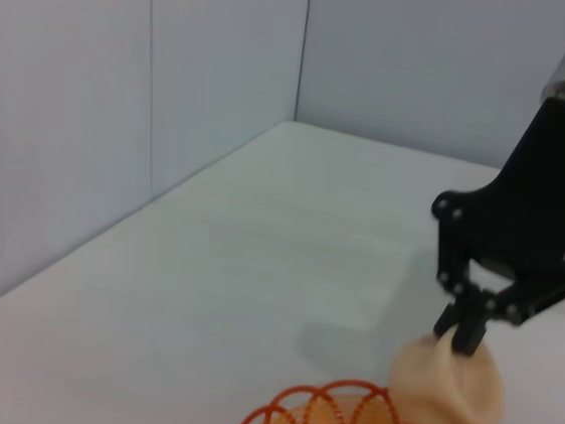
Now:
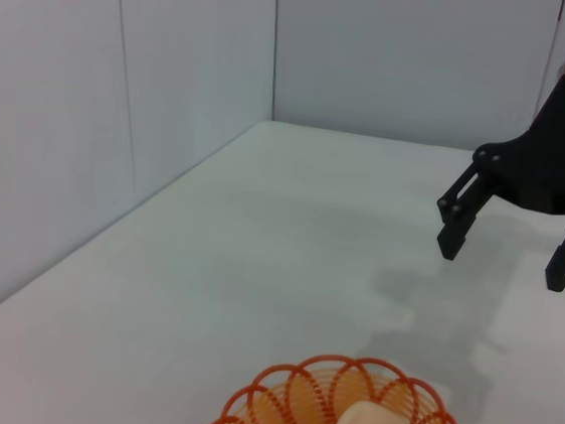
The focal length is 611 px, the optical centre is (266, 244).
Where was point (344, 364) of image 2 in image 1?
[369, 391]
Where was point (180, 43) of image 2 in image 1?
[213, 33]
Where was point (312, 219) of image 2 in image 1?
[332, 227]
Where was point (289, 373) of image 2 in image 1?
[310, 395]
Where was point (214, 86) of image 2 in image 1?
[242, 80]
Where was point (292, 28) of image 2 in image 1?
[324, 28]
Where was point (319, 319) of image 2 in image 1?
[336, 336]
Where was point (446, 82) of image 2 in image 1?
[479, 99]
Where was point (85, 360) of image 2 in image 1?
[91, 356]
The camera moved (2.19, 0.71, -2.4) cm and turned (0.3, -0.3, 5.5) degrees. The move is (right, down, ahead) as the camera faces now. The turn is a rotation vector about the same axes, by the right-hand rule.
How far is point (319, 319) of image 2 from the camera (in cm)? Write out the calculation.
Same point in image 1: (336, 336)
Lens distortion: small
Without the rotation = (336, 336) rotated by (-0.3, 0.3, -5.5) degrees = (348, 332)
Parallax in x = 348 - 319 = 29 px
Pixels from centre = 348 - 266 = 82 px
Depth = (focal length × move right - pixels from centre × move ahead) / parallax = (611 × 2.19 - 82 × (-2.4)) / 29 = (1338.09 - (-196.8)) / 29 = 1534.89 / 29 = 52.9 cm
